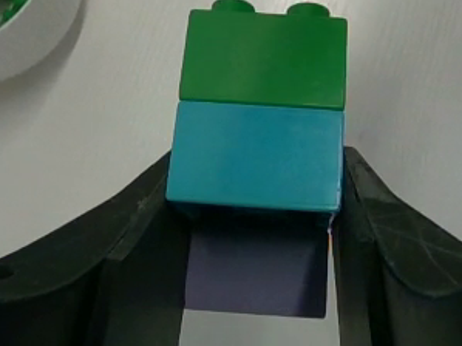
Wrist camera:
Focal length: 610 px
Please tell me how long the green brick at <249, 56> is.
About 31mm.

